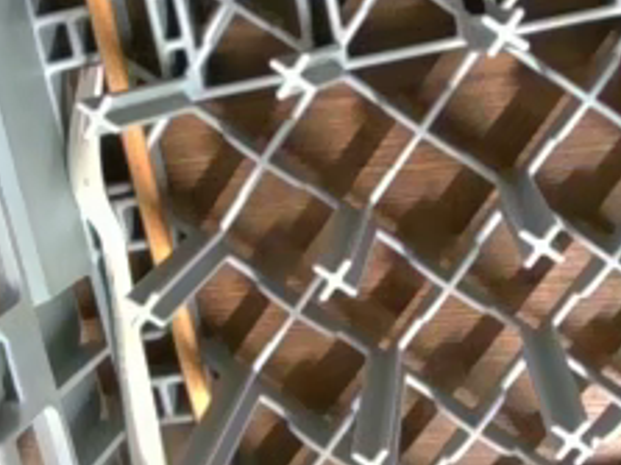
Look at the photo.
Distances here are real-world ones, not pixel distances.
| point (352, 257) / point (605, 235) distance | 11.4 cm |
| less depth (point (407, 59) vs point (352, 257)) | Point (352, 257) |
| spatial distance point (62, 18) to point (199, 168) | 7.0 cm |
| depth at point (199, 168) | 32.9 cm |
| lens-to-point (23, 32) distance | 30.2 cm |
